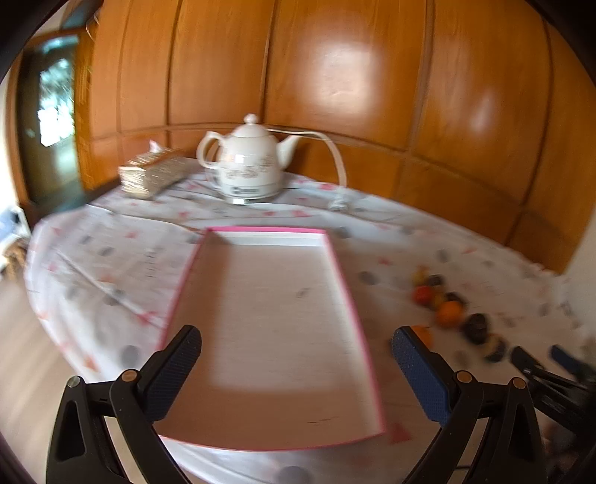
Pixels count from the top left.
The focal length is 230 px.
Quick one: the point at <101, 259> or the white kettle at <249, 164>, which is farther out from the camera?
The white kettle at <249, 164>
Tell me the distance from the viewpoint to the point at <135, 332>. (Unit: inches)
8.0 in
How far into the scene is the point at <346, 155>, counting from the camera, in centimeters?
51.3 cm
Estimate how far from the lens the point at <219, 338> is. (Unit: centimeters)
21.8 cm
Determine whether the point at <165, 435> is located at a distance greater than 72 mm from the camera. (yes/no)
Yes
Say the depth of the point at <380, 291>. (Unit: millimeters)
306 mm
